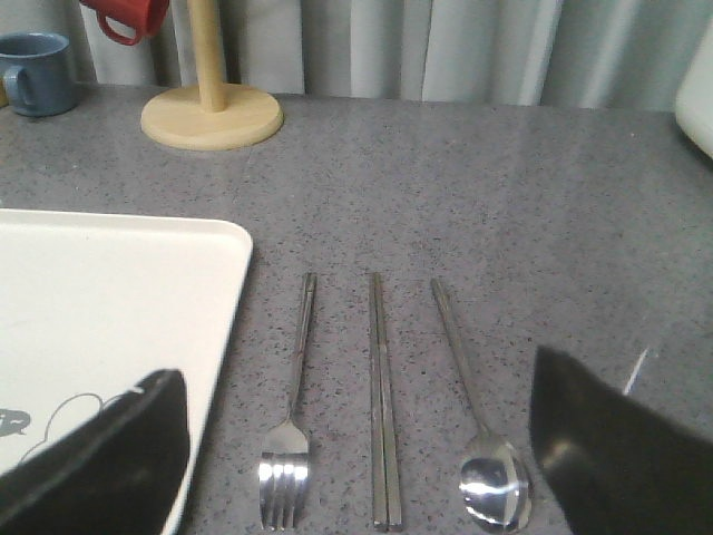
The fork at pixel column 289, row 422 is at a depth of 11.9 inches.
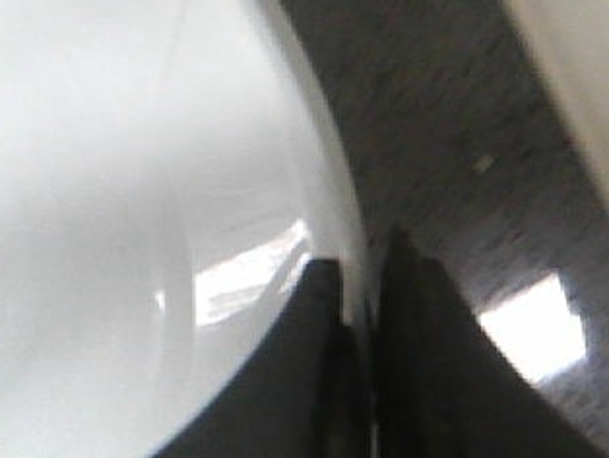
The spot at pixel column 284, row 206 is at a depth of 5.7 inches.
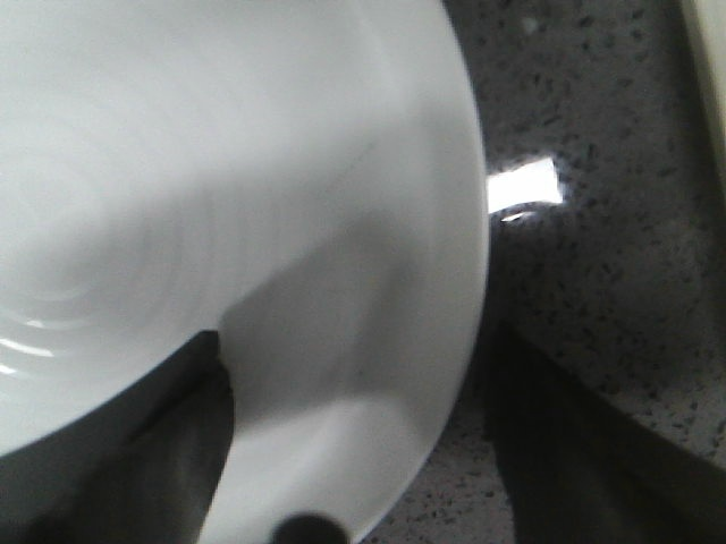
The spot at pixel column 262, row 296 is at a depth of 4.7 inches.
